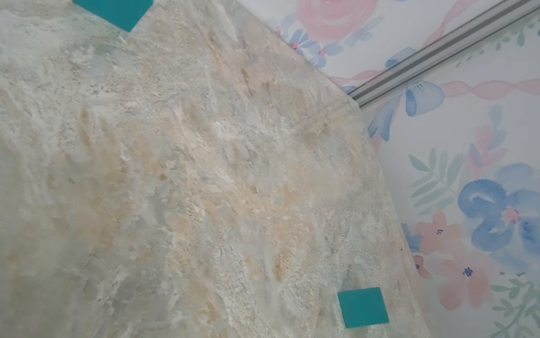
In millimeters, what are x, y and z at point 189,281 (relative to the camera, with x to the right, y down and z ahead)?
(-47, 60, 179)

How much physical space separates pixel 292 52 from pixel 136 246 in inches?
14.85

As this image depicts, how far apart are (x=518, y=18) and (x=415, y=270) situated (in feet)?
1.285

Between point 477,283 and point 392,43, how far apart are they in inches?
15.00

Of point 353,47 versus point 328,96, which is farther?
point 353,47

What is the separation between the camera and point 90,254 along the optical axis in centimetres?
13.7

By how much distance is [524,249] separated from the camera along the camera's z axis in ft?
1.734

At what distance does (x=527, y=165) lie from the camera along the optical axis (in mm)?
545

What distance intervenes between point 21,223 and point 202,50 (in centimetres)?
20.5

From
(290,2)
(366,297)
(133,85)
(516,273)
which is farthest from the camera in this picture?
(516,273)

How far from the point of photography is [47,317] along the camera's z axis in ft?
0.375

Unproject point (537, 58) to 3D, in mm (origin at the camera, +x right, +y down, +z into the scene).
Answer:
(390, -155, 562)

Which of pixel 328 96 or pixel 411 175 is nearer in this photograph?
pixel 328 96

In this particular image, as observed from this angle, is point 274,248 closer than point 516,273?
Yes

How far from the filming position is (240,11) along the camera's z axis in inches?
14.82

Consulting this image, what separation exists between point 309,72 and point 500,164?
1.070ft

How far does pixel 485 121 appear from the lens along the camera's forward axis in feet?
1.917

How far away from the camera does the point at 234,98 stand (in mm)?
295

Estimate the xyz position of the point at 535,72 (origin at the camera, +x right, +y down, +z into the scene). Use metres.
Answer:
(0.387, -0.134, 0.561)

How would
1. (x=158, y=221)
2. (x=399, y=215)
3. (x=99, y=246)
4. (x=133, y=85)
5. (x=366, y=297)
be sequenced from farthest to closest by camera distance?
(x=399, y=215)
(x=366, y=297)
(x=133, y=85)
(x=158, y=221)
(x=99, y=246)

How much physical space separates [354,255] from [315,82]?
0.242 m

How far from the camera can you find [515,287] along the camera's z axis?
1.726ft

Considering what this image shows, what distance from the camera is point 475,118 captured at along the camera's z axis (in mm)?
592
